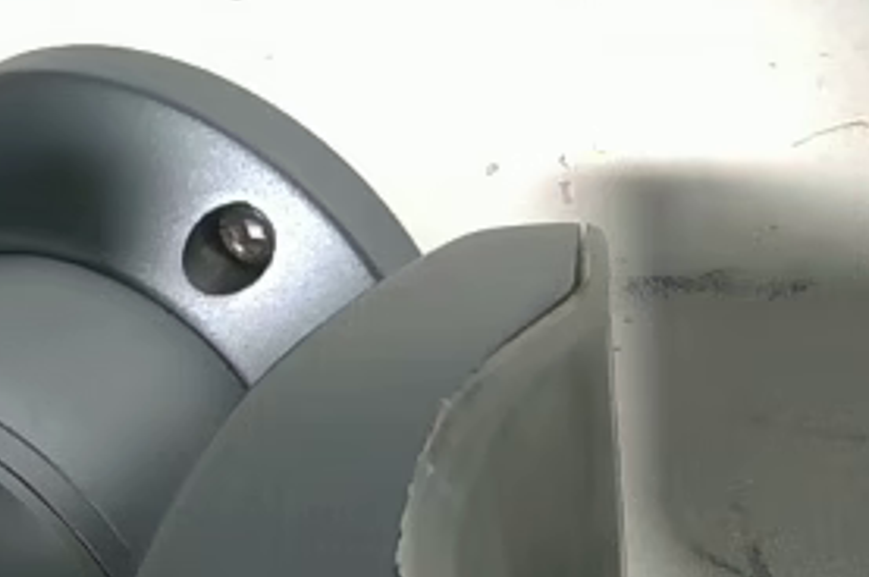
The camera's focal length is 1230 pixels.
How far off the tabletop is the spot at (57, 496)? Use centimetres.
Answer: 5.6 centimeters
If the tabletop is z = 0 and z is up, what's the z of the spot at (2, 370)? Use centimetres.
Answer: 4.6 centimeters
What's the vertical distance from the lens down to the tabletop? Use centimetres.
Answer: 14.3 centimeters
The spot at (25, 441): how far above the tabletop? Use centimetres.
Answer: 5.3 centimeters
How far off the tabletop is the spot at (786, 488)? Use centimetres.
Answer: 0.0 centimeters
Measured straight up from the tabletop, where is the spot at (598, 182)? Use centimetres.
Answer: 0.0 centimeters
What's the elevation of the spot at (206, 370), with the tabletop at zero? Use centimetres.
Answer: 2.6 centimeters
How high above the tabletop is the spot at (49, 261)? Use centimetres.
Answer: 2.5 centimeters
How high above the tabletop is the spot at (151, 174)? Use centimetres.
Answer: 1.5 centimeters
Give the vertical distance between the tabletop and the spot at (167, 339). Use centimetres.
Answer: 2.7 centimeters
